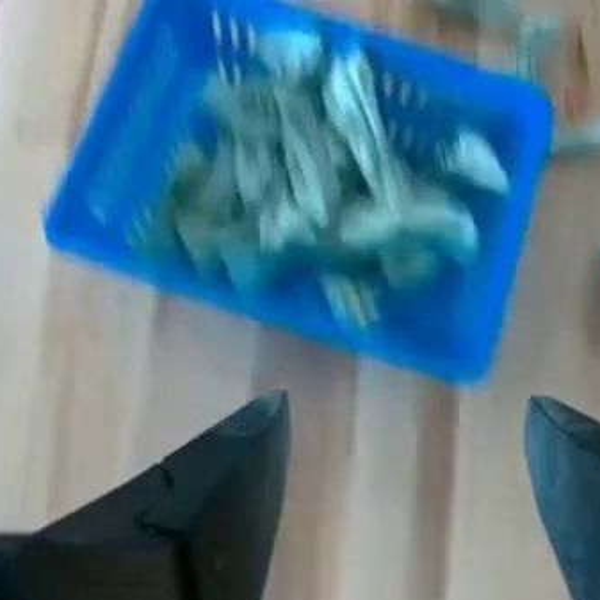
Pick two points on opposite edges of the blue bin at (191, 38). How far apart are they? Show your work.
True size ≈ 15.2 cm
Opposite edges: (98, 105), (521, 243)
Size in the image = √((521 - 98)² + (243 - 105)²) = 445 px
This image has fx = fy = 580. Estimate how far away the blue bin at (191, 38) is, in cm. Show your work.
Depth = focal length · true size / size in the image = 580 · 15.2 / 445 = 19.8 cm
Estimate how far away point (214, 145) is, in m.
0.242
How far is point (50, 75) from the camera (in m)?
0.252
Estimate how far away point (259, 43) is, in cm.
21.4
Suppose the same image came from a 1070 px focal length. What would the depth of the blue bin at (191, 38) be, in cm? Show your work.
Depth = focal length · true size / size in the image = 1070 · 15.2 / 445 = 36.5 cm
